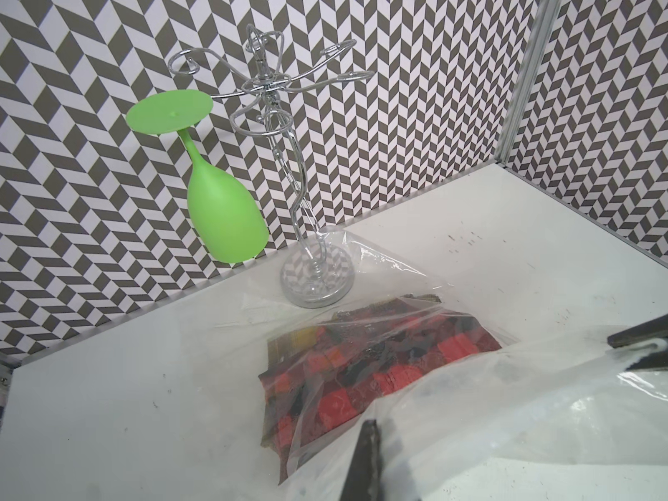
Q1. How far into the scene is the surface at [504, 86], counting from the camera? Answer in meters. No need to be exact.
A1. 0.68 m.

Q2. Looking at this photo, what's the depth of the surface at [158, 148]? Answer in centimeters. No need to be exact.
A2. 43 cm.

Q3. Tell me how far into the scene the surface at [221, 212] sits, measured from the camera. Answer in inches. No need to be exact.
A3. 14 in.

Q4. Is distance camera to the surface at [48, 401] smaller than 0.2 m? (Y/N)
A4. N.

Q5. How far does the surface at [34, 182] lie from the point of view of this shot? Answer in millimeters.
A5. 387 mm.

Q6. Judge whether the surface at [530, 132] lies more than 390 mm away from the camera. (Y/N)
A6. Y.

